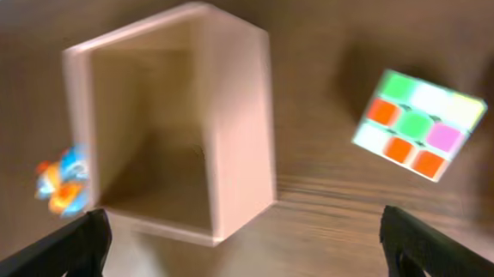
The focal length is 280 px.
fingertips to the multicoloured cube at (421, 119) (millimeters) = 154
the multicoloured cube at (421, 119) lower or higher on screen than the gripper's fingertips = higher
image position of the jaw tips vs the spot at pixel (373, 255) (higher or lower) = higher
